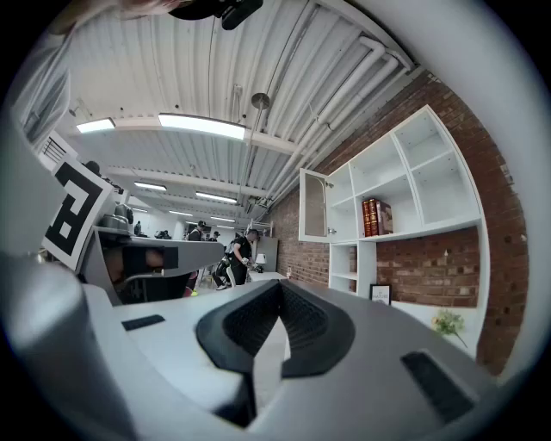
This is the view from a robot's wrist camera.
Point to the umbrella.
The camera can't see the umbrella from here.

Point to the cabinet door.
[314, 204]

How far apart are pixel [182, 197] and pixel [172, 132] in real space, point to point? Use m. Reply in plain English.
The vector from pixel [182, 197] to pixel [172, 132] has a length of 2.87 m.

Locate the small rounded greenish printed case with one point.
I can't tell, because I don't see any small rounded greenish printed case.

